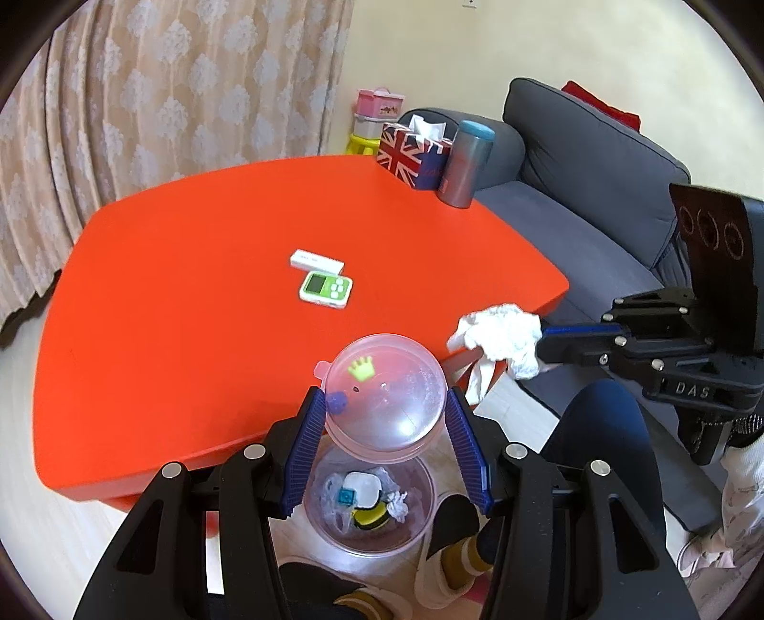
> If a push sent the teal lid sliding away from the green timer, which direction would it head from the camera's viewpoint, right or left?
right
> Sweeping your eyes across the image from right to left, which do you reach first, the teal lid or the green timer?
the teal lid
